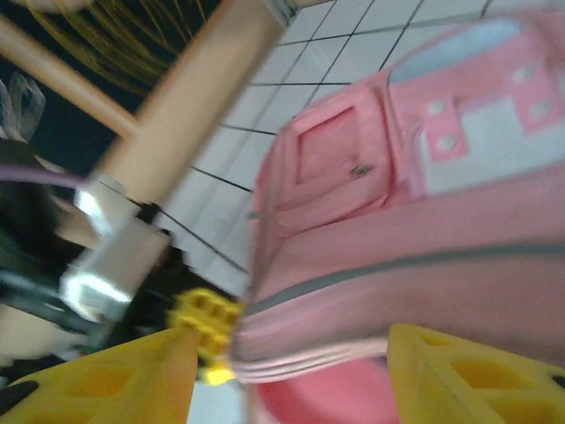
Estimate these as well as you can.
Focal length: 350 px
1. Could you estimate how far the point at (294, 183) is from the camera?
Around 34.0 centimeters.
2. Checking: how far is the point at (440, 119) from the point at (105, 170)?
That's roughly 60.0 centimeters.
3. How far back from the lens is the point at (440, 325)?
Depth: 14.4 centimeters.
